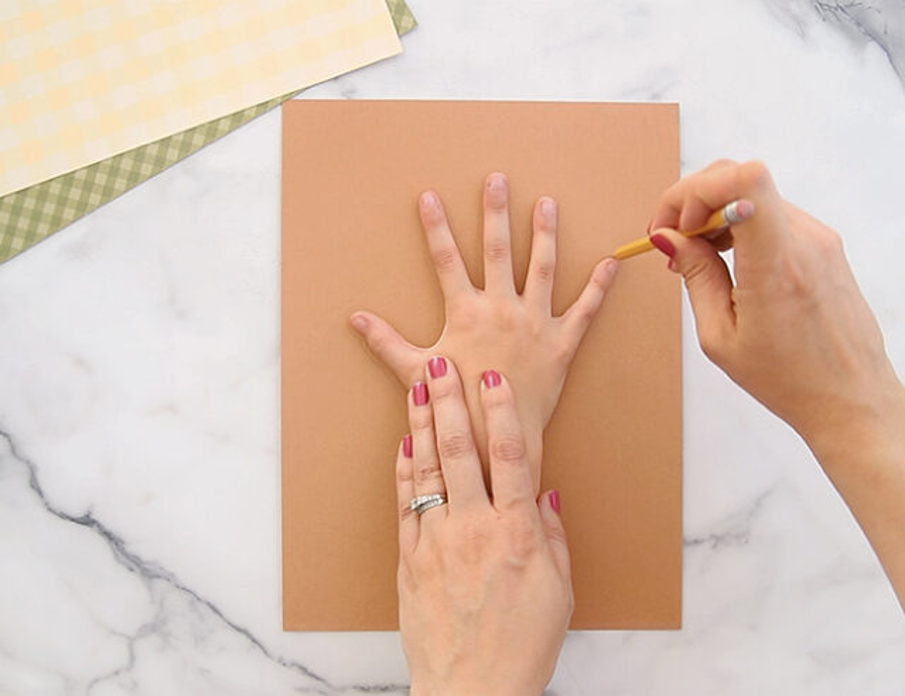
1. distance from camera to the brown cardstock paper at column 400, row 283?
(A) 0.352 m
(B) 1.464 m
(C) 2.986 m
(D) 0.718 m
D
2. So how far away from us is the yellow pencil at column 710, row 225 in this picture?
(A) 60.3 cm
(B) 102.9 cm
A
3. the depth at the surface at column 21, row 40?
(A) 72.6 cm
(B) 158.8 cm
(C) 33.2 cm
A
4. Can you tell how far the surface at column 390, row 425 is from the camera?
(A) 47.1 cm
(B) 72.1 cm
B
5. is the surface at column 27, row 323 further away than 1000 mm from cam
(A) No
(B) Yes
A
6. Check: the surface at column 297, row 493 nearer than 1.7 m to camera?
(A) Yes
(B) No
A
